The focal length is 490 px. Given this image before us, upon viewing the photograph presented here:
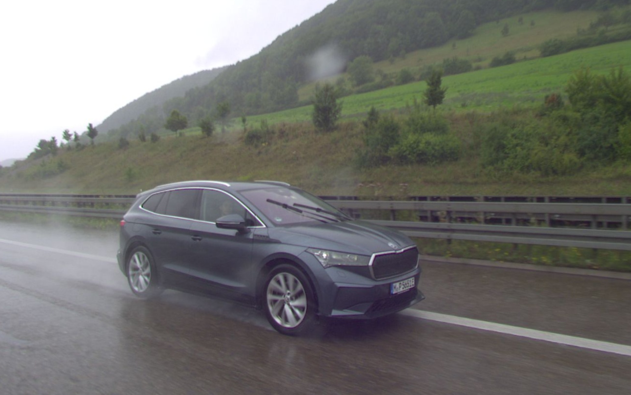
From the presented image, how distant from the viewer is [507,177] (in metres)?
32.0

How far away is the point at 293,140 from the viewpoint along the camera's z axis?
184 ft

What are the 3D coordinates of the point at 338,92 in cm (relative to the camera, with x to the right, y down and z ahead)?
(249, -1139, 5408)

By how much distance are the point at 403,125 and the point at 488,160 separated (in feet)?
30.4

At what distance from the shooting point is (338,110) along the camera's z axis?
53787 millimetres

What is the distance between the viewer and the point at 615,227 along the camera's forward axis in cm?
974

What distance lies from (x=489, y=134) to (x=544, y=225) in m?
25.3

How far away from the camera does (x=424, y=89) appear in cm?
4503

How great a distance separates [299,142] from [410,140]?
18374 mm

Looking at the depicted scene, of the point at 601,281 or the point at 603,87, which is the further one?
the point at 603,87

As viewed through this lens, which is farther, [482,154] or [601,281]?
[482,154]

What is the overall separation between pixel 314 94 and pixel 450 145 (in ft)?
71.1

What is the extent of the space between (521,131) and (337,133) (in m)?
22.0

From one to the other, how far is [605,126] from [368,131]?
18.5 meters

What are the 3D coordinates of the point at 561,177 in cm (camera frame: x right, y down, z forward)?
(1471, -119, 2982)

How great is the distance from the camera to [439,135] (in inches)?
1529

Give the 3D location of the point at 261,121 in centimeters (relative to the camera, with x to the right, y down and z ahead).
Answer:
(-667, -910, 5928)

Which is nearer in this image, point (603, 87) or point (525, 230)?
point (525, 230)

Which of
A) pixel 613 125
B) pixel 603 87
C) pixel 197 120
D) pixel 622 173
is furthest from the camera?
pixel 197 120

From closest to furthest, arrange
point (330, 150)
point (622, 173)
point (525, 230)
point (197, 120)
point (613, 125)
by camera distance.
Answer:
point (525, 230) → point (622, 173) → point (613, 125) → point (330, 150) → point (197, 120)

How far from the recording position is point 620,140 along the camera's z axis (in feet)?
94.9

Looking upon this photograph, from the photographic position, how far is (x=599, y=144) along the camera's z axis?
29729 mm

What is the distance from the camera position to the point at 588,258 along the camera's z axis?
8.59 meters
